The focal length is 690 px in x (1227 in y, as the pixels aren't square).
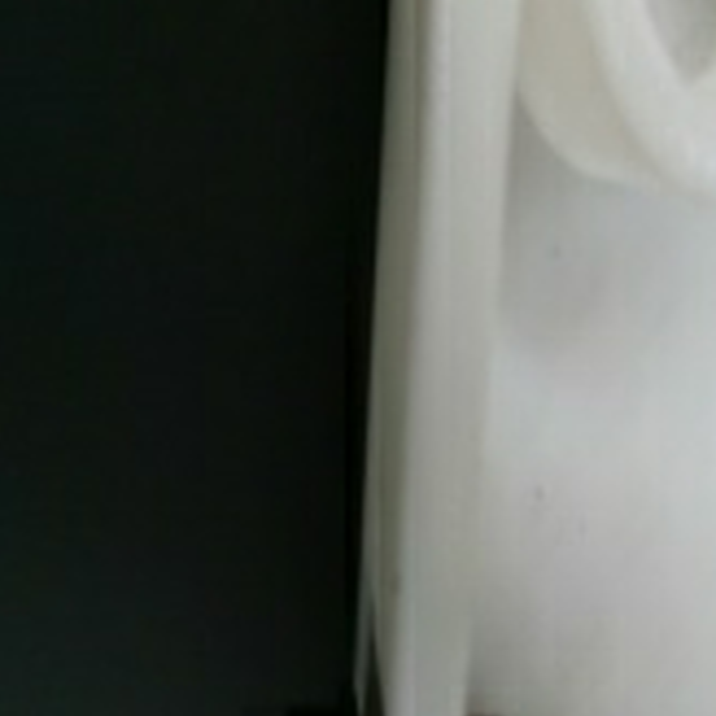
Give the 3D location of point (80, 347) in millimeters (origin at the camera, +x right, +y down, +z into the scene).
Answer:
(-39, -1, 96)

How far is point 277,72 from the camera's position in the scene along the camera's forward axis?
0.092 meters

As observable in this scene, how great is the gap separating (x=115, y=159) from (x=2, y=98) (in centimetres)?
1.5

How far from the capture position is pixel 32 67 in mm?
91

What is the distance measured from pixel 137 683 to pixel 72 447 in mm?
23

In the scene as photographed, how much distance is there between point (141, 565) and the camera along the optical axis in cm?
10.2

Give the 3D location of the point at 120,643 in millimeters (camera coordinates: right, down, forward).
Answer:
(-36, 24, 103)

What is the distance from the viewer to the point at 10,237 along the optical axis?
9.4cm

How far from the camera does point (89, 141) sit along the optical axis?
3.63 inches

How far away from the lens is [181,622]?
0.338ft

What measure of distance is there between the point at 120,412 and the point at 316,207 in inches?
1.28

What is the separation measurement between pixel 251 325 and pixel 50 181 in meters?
0.029

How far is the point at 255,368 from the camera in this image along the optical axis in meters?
0.098

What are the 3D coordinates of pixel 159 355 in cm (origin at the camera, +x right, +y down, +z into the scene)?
(-2.8, 0.0, 9.7)

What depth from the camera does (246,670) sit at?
4.13 inches

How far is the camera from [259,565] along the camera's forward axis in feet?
0.336

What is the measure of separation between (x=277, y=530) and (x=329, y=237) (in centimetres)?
2.6
